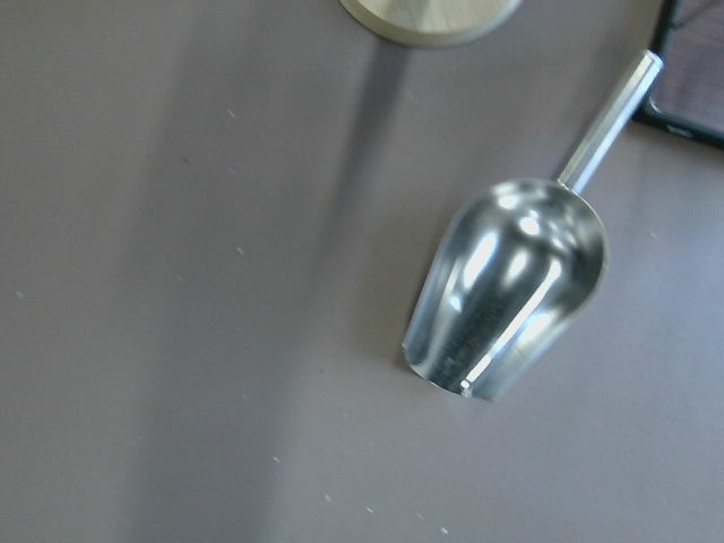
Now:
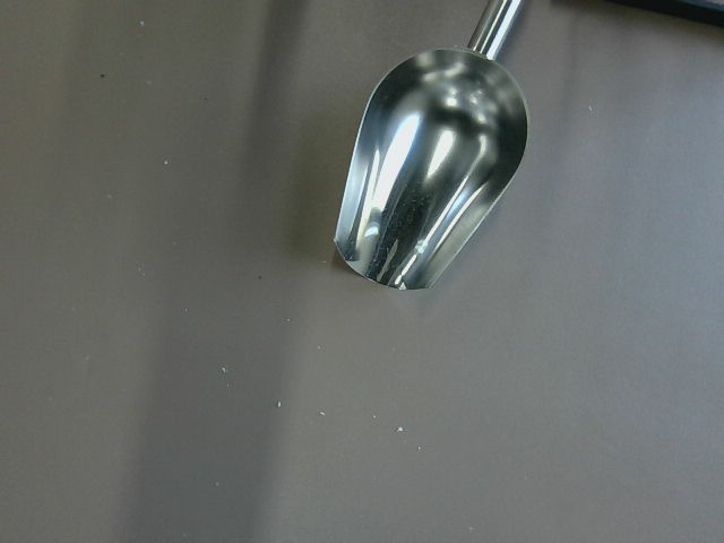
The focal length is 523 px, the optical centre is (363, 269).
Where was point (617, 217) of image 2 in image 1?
[671, 342]
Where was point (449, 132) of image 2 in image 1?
[526, 253]
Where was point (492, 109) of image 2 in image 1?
[570, 236]
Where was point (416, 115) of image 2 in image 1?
[496, 235]
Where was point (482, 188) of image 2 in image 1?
[553, 309]
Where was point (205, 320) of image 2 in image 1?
[265, 410]
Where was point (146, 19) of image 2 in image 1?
[234, 108]
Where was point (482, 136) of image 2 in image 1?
[557, 260]
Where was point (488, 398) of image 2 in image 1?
[535, 509]
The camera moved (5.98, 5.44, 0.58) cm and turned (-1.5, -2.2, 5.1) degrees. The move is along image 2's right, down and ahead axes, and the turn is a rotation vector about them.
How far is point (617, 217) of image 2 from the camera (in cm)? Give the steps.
In image 1: (671, 342)
Lens distortion: small
Corrected for the turn = (671, 342) rotated by (1.5, 2.2, -5.1) degrees = (703, 301)
Parallax in x = 703 - 617 = 86 px
Pixels from centre = 703 - 363 = 340 px
Depth = (focal length * move right - pixels from centre * move ahead) / parallax = (523 * 5.98 - 340 * 0.58) / 86 = (3127.54 - 197.2) / 86 = 2930.34 / 86 = 34.1 cm
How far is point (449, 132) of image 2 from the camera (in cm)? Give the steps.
In image 1: (526, 253)
Lens distortion: small
Corrected for the turn = (526, 253) rotated by (1.5, 2.2, -5.1) degrees = (546, 223)
Parallax in x = 546 - 449 = 97 px
Pixels from centre = 546 - 363 = 183 px
Depth = (focal length * move right - pixels from centre * move ahead) / parallax = (523 * 5.98 - 183 * 0.58) / 97 = (3127.54 - 106.14) / 97 = 3021.4 / 97 = 31.1 cm
